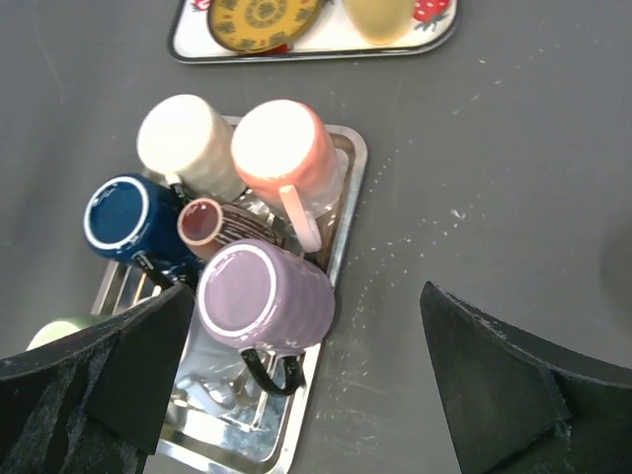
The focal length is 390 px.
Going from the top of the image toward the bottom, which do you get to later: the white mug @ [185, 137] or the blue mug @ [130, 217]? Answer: The blue mug.
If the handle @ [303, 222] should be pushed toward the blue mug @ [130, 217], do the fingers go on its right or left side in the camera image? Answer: Right.
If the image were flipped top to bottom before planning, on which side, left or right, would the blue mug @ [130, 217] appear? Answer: Left.
